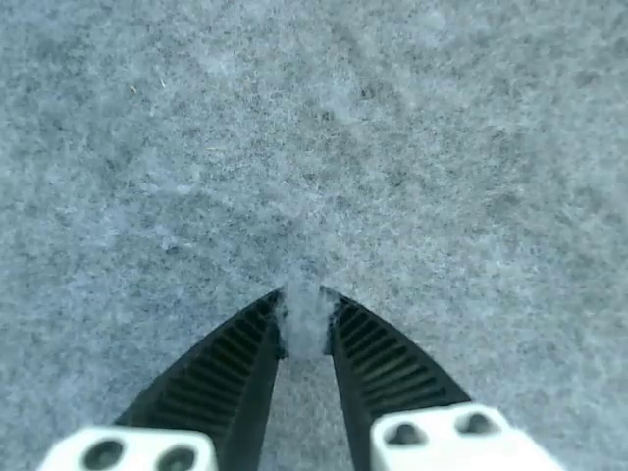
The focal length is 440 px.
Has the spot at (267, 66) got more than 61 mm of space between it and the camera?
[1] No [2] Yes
[2] Yes
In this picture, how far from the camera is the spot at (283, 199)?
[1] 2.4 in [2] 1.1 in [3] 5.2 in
[3] 5.2 in
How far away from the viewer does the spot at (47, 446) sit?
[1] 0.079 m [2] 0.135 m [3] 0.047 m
[2] 0.135 m
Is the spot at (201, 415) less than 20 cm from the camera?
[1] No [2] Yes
[2] Yes
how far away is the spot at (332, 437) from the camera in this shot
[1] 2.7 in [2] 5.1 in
[2] 5.1 in
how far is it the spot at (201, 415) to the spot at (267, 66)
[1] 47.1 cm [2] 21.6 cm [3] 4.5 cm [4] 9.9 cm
[4] 9.9 cm
